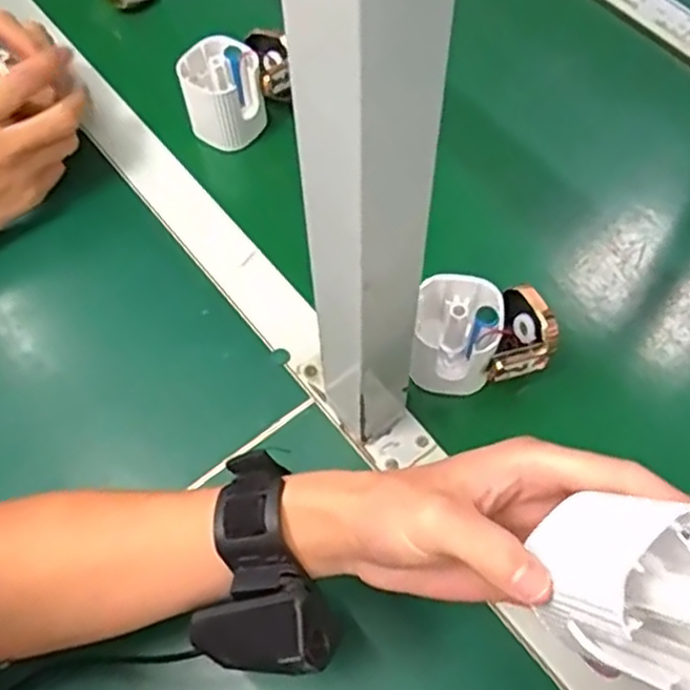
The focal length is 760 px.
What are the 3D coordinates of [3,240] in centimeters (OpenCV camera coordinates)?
(-25.6, -7.9, 57.4)

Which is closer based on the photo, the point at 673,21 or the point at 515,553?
the point at 515,553

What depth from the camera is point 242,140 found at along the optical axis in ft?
2.034

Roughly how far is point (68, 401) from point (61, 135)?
192mm

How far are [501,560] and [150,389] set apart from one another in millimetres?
320

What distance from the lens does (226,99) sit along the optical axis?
587 mm

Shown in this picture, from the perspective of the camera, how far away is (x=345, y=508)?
328mm

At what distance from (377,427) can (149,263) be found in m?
0.208

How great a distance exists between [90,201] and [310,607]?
1.236 feet

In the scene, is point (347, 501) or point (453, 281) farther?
point (453, 281)

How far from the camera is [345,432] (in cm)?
49.6

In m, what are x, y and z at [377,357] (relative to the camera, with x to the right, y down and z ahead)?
(0.017, 0.006, 0.404)

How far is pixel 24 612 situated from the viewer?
37.4 centimetres

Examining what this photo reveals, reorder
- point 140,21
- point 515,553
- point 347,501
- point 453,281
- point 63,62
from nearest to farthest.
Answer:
point 515,553
point 347,501
point 453,281
point 63,62
point 140,21

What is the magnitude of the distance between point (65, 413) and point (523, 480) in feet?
1.099

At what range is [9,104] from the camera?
53.0 centimetres

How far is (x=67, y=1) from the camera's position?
0.914 metres

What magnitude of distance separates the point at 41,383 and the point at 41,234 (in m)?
0.123

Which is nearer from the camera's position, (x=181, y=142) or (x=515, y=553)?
(x=515, y=553)

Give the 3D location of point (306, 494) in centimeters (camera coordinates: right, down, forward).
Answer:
(-1.7, 6.8, 34.5)

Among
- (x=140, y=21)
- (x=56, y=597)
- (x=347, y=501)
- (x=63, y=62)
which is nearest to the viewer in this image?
(x=347, y=501)

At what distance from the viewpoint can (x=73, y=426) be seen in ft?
1.686

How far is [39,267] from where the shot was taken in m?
0.564
